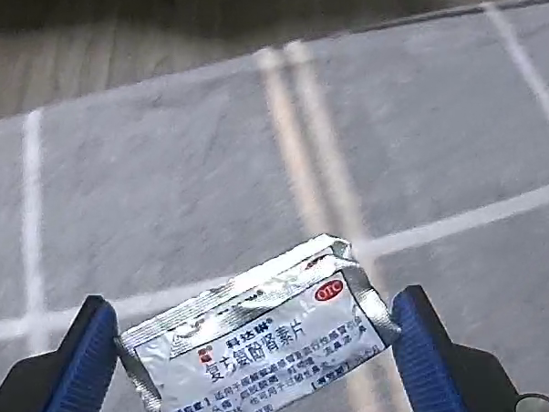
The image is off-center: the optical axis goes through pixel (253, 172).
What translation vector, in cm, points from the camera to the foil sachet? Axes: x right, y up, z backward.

[-0.1, -4.0, -11.3]

